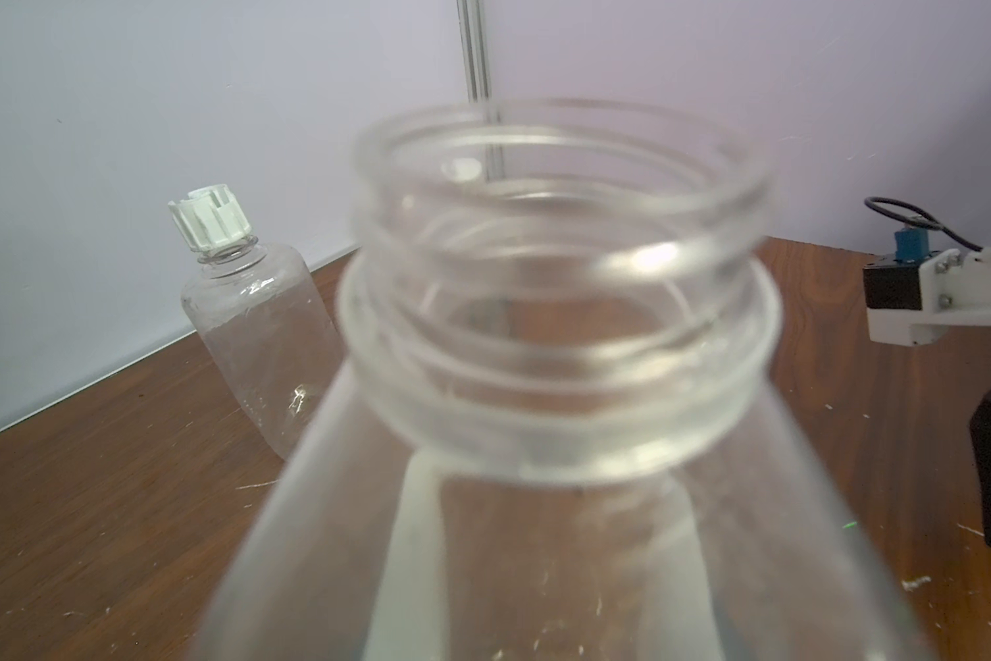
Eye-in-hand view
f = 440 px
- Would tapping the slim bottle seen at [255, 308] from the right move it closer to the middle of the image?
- no
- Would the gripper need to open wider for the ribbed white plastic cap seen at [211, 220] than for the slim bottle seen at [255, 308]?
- no
